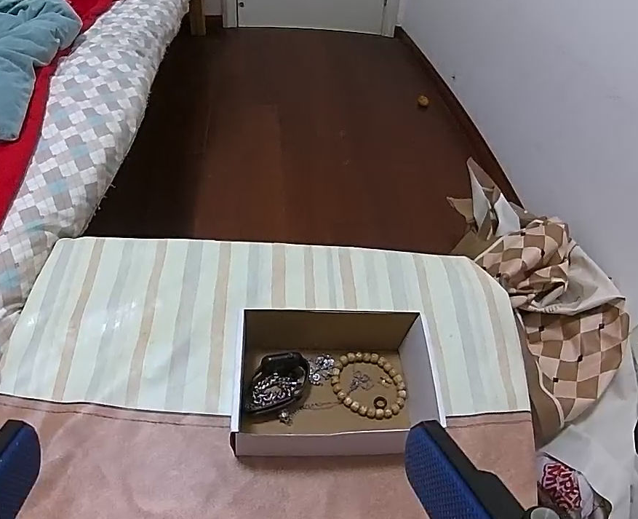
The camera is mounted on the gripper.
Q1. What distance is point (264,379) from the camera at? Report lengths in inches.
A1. about 16.3 inches

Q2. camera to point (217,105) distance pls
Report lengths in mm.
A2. about 1560 millimetres

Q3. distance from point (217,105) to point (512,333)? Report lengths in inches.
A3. about 54.5 inches

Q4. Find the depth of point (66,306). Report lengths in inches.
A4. about 17.3 inches

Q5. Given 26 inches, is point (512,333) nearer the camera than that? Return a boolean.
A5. true

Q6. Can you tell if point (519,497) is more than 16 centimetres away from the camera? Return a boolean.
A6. true

